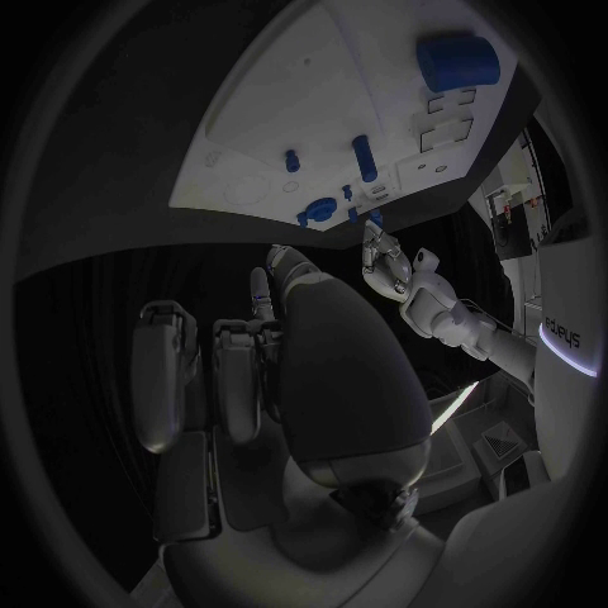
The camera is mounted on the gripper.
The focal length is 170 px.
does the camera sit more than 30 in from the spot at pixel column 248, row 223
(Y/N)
N.
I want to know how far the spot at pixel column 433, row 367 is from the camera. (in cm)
91.7
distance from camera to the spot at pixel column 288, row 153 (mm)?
139
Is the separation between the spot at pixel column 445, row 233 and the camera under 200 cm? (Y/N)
Y.
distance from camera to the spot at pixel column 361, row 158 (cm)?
13.7
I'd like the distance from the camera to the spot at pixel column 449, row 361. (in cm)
91.6
